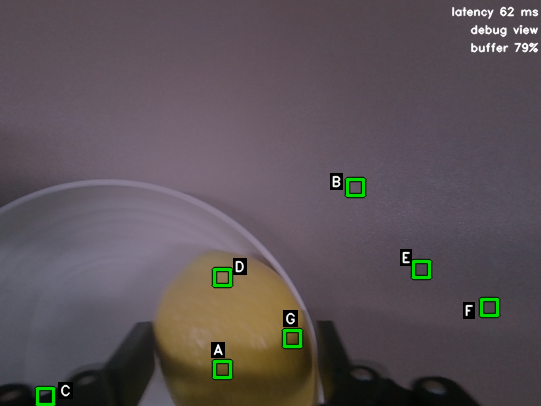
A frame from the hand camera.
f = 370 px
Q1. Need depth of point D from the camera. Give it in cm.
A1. 14.2 centimeters

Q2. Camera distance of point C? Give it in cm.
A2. 10.8 centimeters

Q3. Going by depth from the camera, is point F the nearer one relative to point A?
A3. no

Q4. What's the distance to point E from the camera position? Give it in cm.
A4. 18.7 centimeters

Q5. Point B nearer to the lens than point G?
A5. no

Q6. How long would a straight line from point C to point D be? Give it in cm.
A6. 6.7 centimeters

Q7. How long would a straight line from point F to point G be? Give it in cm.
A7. 11.3 centimeters

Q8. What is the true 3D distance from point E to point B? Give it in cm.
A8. 5.3 centimeters

